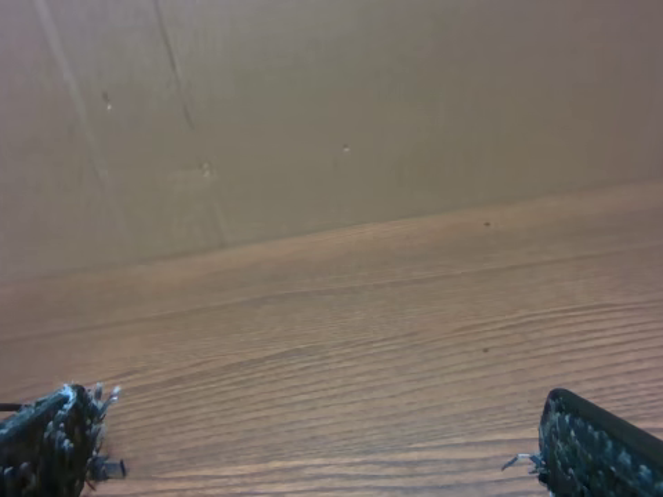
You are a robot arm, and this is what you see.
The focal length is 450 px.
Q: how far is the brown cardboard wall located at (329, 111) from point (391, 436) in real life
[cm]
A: 40.5 cm
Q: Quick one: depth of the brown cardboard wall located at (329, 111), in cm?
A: 57.1 cm
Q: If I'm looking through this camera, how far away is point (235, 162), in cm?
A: 59.9 cm
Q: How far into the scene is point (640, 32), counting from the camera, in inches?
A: 20.9 in
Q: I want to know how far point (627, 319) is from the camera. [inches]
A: 14.6 in
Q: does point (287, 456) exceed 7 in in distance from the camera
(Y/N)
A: Y
